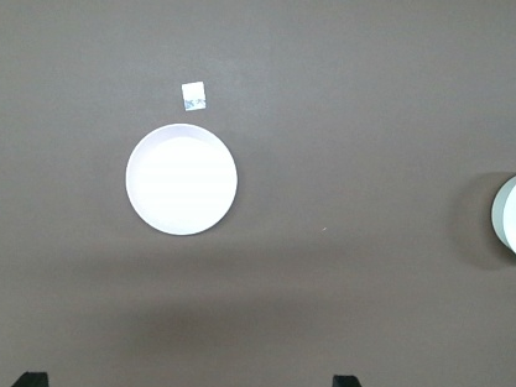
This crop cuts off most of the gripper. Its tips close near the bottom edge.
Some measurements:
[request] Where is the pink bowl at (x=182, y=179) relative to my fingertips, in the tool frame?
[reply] 3.7 centimeters to the left / 5.5 centimeters up / 39.7 centimeters forward
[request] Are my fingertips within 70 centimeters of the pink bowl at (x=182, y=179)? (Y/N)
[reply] Y
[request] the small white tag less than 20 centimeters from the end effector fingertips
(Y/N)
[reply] N
